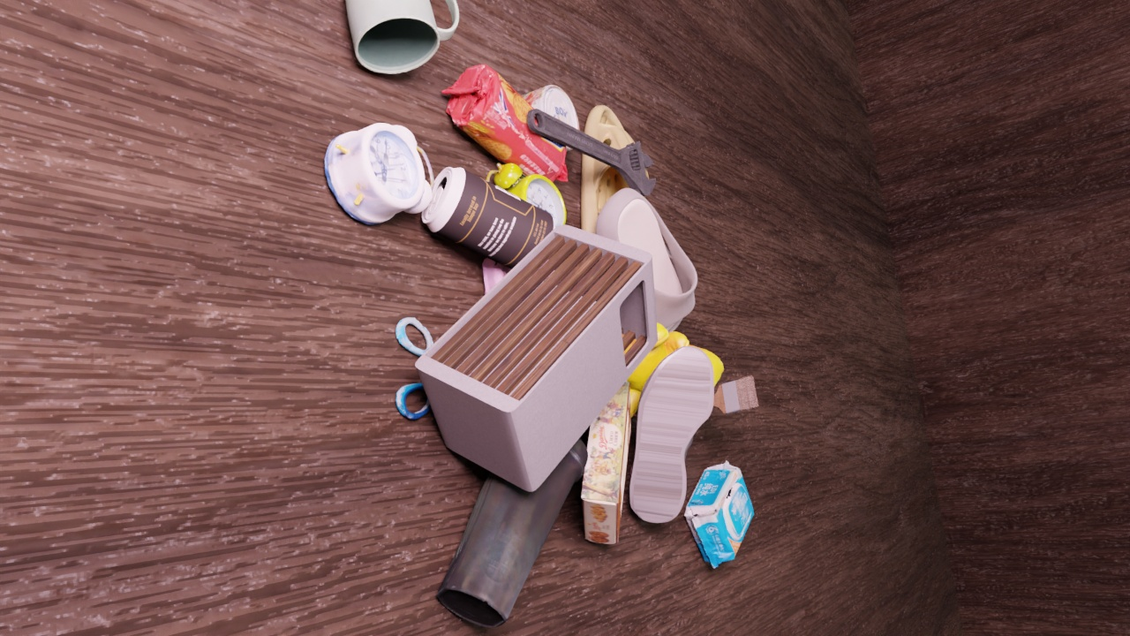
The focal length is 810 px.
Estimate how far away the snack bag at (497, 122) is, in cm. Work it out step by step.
Edge pixels: (459, 76), (564, 181)
Actual size parallel to the image plane ≈ 17.1 cm
Size in the image = √((564 − 459)² + (181 − 76)²) = 148 px
Distance from the camera = focal length × actual size ÷ size in the image = 810 × 17.1 ÷ 148 = 93.6 cm
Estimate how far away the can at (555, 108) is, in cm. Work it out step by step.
Edge pixels: (524, 96), (579, 122)
Actual size parallel to the image plane ≈ 7.7 cm
Size in the image = √((579 − 524)² + (122 − 96)²) = 61 px
Distance from the camera = focal length × actual size ÷ size in the image = 810 × 7.7 ÷ 61 = 102.2 cm
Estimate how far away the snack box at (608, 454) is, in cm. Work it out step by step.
Edge pixels: (624, 383), (606, 545)
Actual size parallel to the image plane ≈ 18.7 cm
Size in the image = √((624 − 606)² + (545 − 383)²) = 163 px
Distance from the camera = focal length × actual size ÷ size in the image = 810 × 18.7 ÷ 163 = 92.9 cm
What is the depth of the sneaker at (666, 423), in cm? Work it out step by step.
Edge pixels: (695, 346), (642, 520)
Actual size parallel to the image plane ≈ 23.4 cm
Size in the image = √((695 − 642)² + (520 − 346)²) = 182 px
Distance from the camera = focal length × actual size ÷ size in the image = 810 × 23.4 ÷ 182 = 104.1 cm
